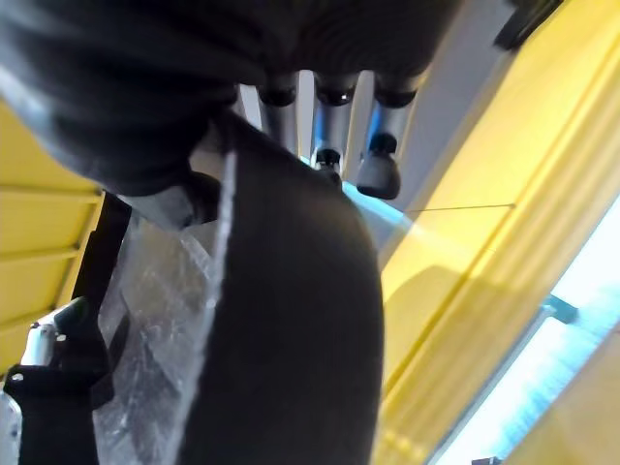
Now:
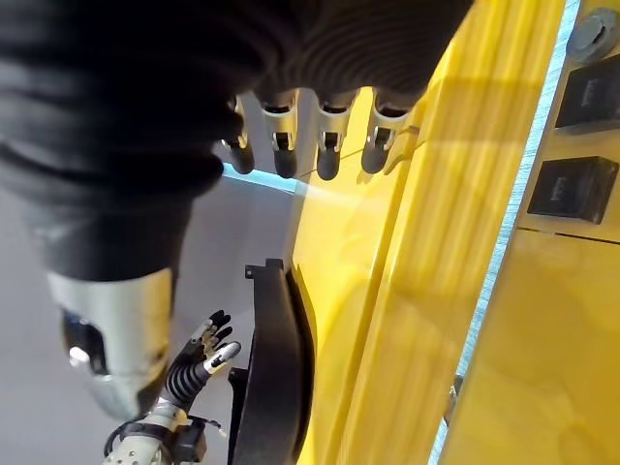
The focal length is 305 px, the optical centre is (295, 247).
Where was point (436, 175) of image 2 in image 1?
[532, 221]
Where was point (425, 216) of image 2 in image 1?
[516, 241]
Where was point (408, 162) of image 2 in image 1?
[515, 208]
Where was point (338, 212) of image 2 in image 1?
[449, 235]
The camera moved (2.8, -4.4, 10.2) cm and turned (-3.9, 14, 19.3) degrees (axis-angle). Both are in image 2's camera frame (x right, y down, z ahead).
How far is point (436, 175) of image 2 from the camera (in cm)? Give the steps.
Match in image 1: (532, 221)
Lens distortion: small
With the camera's turn undone = (532, 221) rotated by (3.9, -14, -19.3) degrees = (412, 149)
Disparity in y = 149 - 175 = -26 px
Pixels from centre = 149 - 247 = -98 px
Depth = (focal length * move down - pixels from centre * move ahead) / disparity = (305 * (-4.4) - (-98) * 10.2) / (-26) = (-1342 - (-999.6)) / (-26) = -342.4 / (-26) = 13.2 cm
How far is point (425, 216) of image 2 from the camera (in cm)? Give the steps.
Match in image 1: (516, 241)
Lens distortion: small
With the camera's turn undone = (516, 241) rotated by (3.9, -14, -19.3) degrees = (405, 170)
Disparity in y = 170 - 216 = -46 px
Pixels from centre = 170 - 247 = -77 px
Depth = (focal length * move down - pixels from centre * move ahead) / disparity = (305 * (-4.4) - (-77) * 10.2) / (-46) = (-1342 - (-785.4)) / (-46) = -556.6 / (-46) = 12.1 cm
